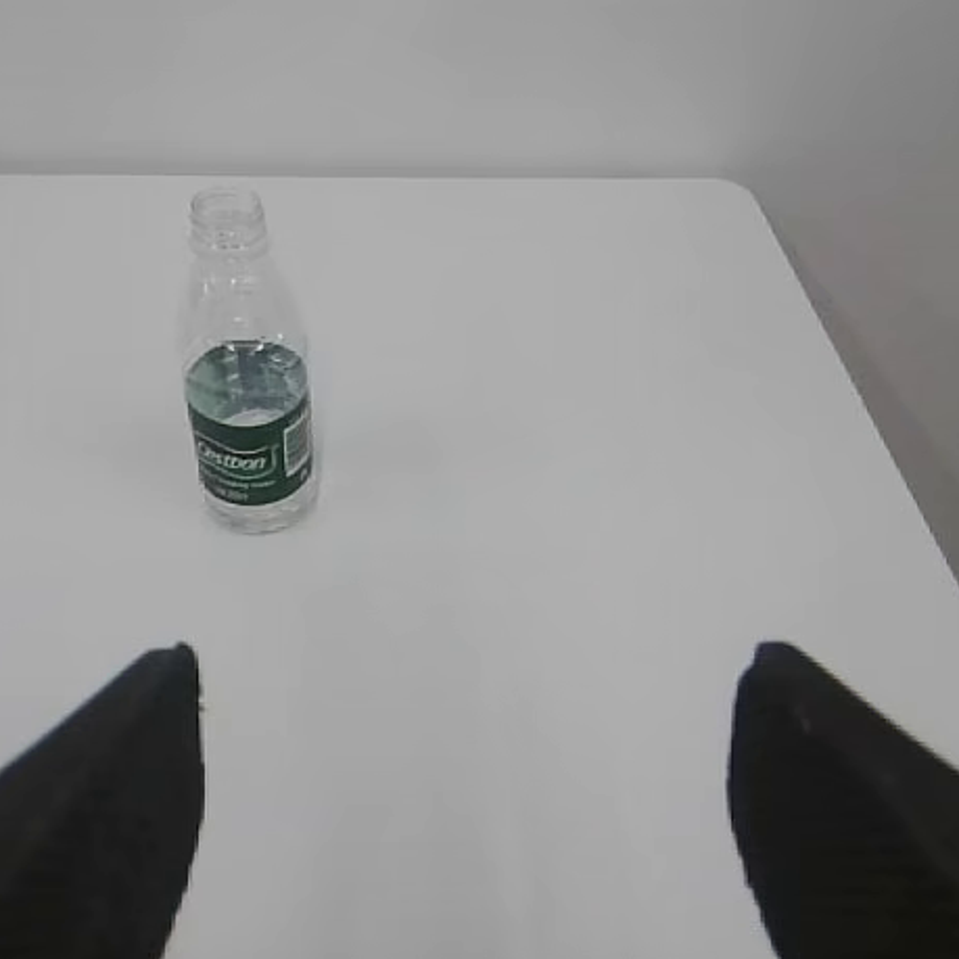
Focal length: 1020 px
Estimate the camera's range to the bottle at pixel (241, 345). Use cm. Round it.
44cm
Determine whether the bottle at pixel (241, 345) is wider than 10cm.
no
